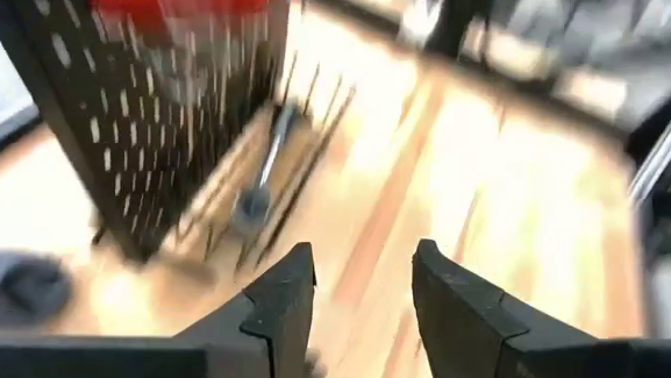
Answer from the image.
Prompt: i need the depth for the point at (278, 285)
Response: 7.6 cm, roughly.

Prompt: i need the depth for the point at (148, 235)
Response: 31.7 cm, roughly.

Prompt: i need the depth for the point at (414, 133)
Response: 55.8 cm, roughly.

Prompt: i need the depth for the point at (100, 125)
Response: 20.4 cm, roughly.

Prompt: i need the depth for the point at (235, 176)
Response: 43.0 cm, roughly.

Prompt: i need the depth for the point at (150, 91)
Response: 23.4 cm, roughly.

